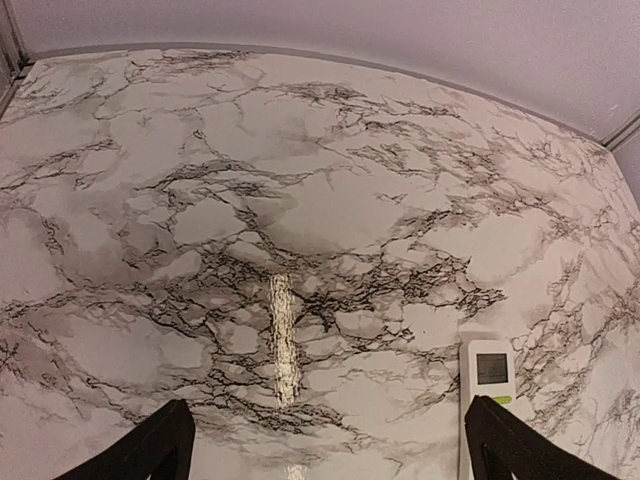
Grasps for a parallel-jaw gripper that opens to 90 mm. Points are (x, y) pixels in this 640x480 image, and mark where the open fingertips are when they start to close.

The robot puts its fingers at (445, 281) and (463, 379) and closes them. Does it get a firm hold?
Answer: No

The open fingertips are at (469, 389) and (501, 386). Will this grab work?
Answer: No

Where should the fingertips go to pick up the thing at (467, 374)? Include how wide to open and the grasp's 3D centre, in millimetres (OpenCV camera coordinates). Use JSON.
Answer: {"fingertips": [[444, 386], [517, 365]], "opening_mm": 90, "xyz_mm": [141, 114, 263]}

